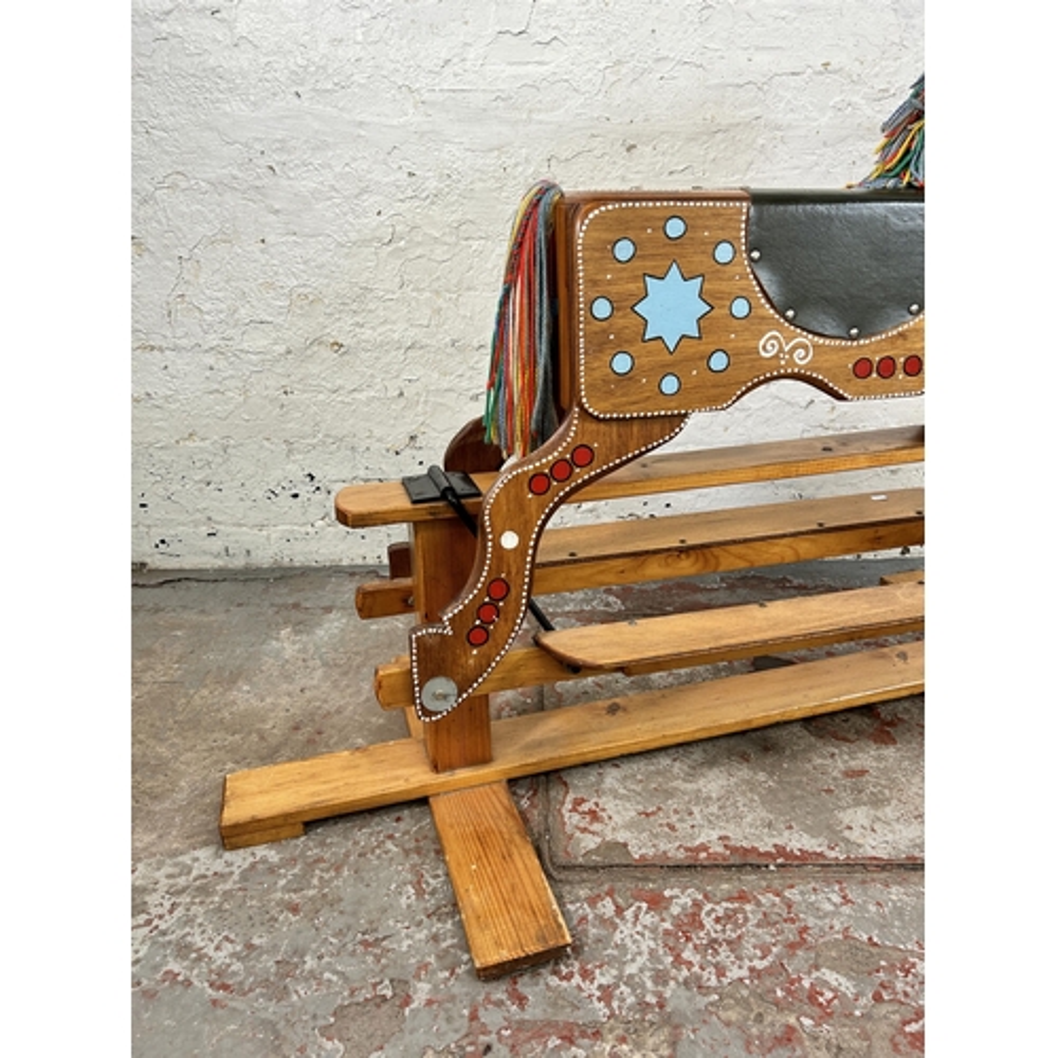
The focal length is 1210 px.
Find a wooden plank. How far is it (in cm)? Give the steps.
Location: (563, 739)
Edges: (221, 815), (919, 663)
Size in pixels = sqrt((919 - 221)^2 + (815 - 663)^2) = 714 px
Actual size: about 74.3 cm
Depth = focal length * actual size / size in pixels = 1210 * 74.3 / 714 = 125.9 cm
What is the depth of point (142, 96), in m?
1.621
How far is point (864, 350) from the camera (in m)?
1.131
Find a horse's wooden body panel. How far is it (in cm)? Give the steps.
Location: (652, 377)
Edges: (411, 661), (834, 195)
Size in pixels = sqrt((834 - 411)^2 + (661 - 195)^2) = 629 px
Actual size: about 56.4 cm
Depth = focal length * actual size / size in pixels = 1210 * 56.4 / 629 = 108.5 cm
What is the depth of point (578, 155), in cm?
166.8
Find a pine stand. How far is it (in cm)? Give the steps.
Location: (652, 644)
Edges: (227, 847), (919, 491)
Size in pixels = sqrt((919 - 227)^2 + (847 - 491)^2) = 778 px
Actual size: about 77.4 cm
Depth = focal length * actual size / size in pixels = 1210 * 77.4 / 778 = 120.4 cm
